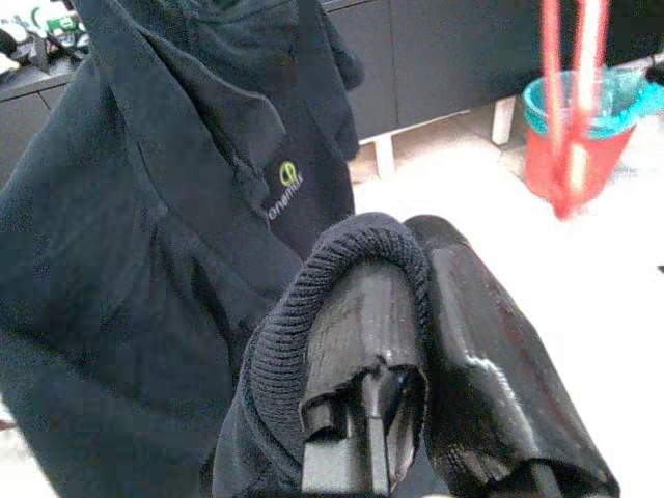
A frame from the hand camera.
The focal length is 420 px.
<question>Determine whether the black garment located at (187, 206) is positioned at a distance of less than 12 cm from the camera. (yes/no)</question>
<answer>no</answer>
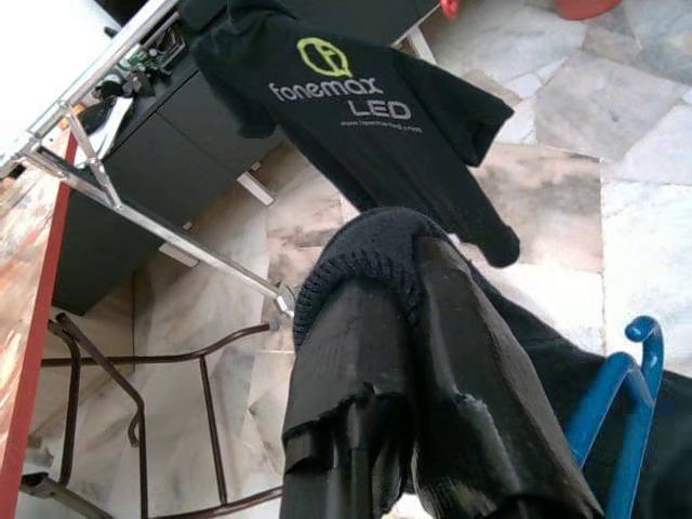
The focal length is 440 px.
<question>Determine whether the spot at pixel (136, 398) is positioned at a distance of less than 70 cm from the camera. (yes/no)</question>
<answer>no</answer>
